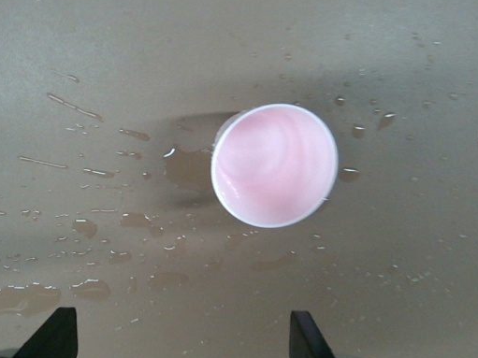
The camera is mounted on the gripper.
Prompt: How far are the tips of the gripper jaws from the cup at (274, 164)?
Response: about 6.8 inches

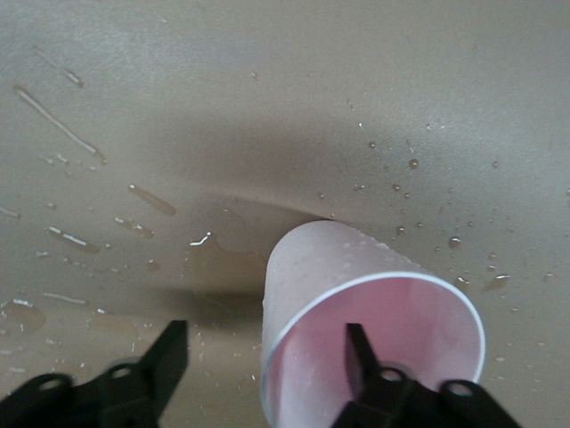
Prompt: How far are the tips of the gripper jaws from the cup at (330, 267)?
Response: about 2.9 inches

